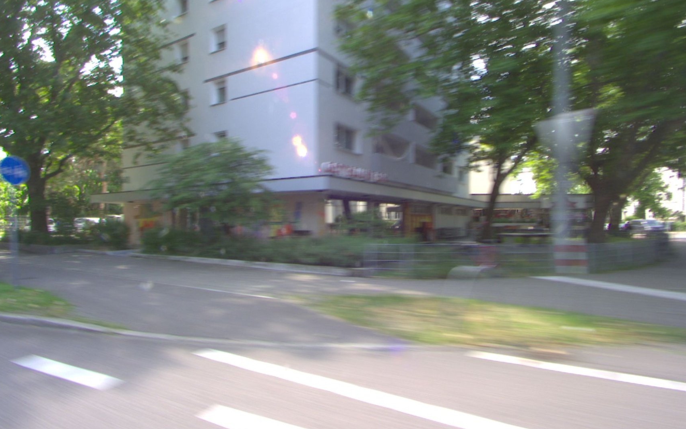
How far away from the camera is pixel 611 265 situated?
13056 millimetres

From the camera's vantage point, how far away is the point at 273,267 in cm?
1165

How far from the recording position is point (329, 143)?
19268mm

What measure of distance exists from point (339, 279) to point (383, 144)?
58.3ft

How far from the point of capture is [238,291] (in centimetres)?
833

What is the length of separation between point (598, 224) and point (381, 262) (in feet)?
35.4

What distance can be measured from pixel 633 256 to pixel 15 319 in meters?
17.8

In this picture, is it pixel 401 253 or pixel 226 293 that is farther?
pixel 401 253

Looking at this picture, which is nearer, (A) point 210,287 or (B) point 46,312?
(B) point 46,312

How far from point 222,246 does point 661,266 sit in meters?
15.7

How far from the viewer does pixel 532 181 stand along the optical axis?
140 feet

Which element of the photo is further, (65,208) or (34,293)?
(65,208)

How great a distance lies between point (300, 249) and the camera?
36.5 ft

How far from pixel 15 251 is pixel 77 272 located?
10.0 meters

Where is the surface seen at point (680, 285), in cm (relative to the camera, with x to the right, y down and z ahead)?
(829, 168, 964)

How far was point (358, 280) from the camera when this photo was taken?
976cm

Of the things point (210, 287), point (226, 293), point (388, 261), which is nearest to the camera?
point (226, 293)

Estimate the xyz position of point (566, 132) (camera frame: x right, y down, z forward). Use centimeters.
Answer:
(314, -110, 557)

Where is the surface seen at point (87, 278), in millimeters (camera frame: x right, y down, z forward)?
(-6721, 1619, 10371)

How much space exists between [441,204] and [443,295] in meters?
22.3

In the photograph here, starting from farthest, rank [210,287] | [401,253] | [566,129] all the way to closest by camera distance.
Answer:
[401,253], [210,287], [566,129]

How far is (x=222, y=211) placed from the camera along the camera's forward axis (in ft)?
42.1

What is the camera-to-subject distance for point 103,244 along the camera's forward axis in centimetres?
1776
